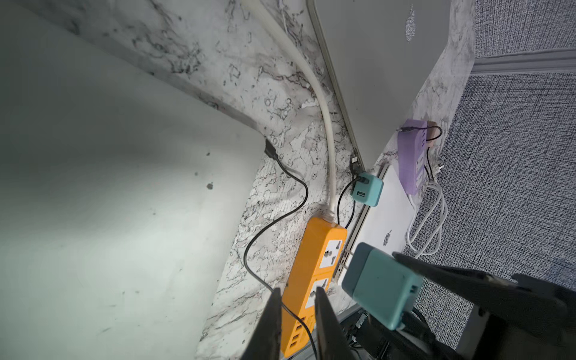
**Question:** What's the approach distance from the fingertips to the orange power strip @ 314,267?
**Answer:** 0.098m

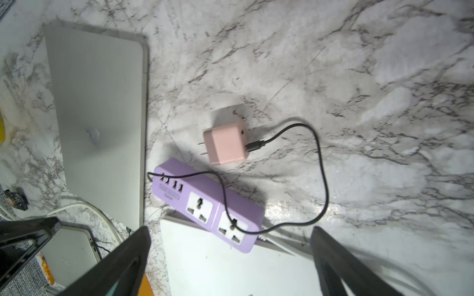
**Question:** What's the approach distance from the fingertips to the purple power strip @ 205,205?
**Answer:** 0.095m

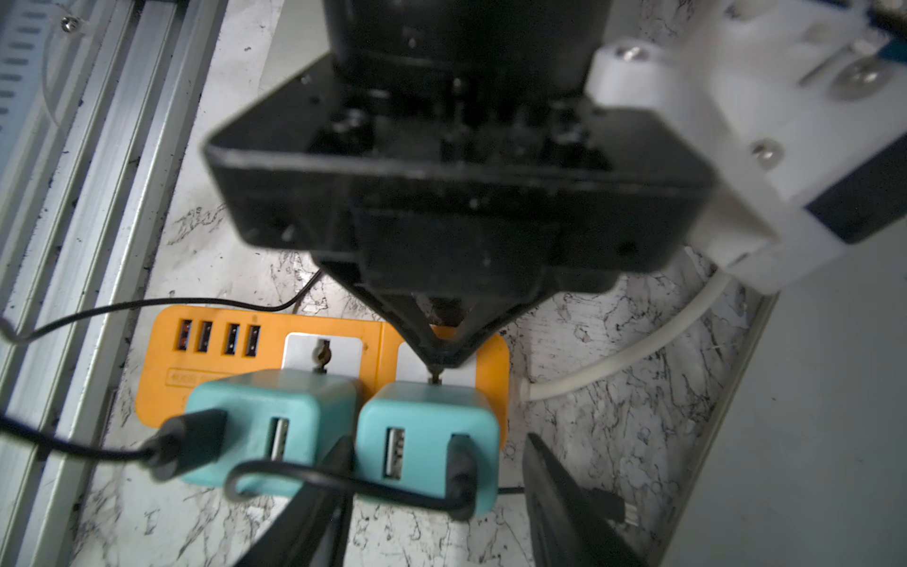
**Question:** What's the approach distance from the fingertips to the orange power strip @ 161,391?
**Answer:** 0.037m

